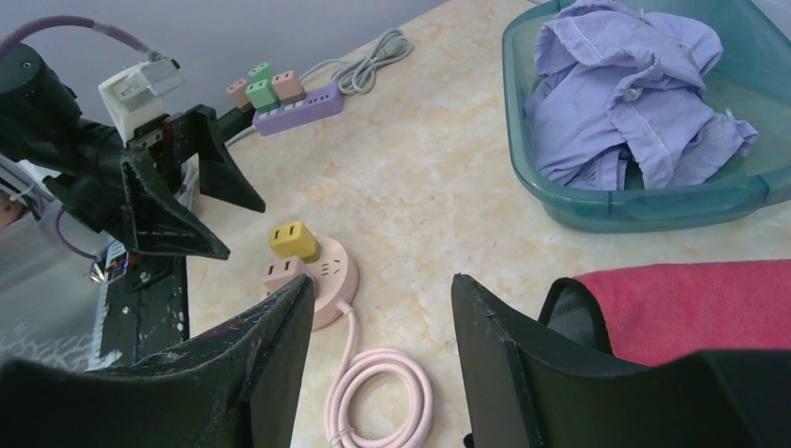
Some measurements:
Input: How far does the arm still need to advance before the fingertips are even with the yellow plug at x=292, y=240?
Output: The yellow plug at x=292, y=240: 178 mm.
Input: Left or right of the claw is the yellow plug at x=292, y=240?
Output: From what I can see, left.
